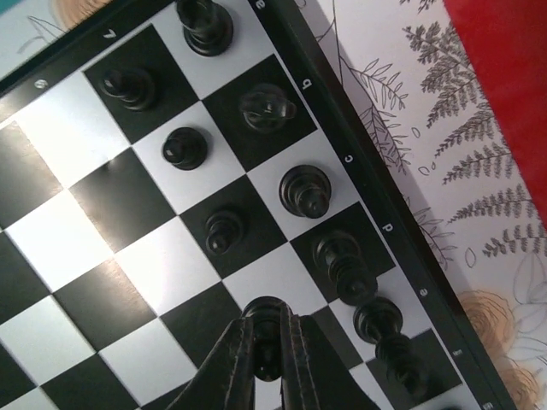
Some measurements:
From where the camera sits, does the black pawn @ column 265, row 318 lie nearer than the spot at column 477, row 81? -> yes
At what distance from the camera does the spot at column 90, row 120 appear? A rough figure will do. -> 0.14 meters
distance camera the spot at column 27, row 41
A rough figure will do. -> 0.15 meters
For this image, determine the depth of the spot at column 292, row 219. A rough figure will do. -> 0.14 meters
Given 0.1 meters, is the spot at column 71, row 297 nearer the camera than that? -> no
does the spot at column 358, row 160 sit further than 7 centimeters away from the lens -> yes
